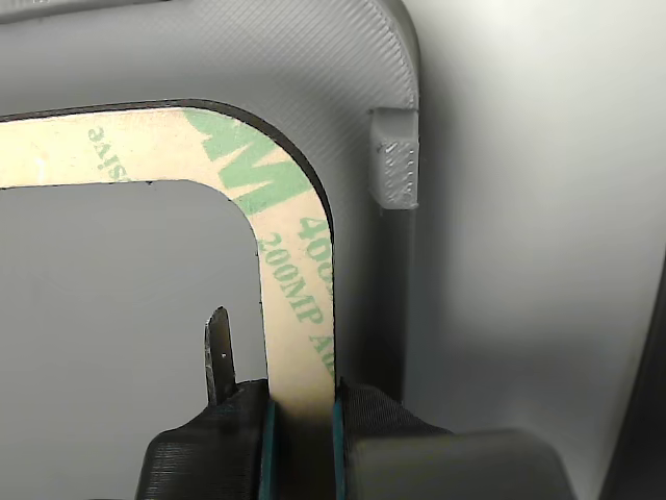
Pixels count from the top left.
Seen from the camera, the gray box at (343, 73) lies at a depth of 0.13 m.
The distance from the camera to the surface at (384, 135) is 0.12 m.
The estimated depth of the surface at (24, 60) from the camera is 0.14 m.
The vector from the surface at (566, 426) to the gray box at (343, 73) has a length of 0.15 m.
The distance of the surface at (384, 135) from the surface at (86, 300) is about 0.09 m.
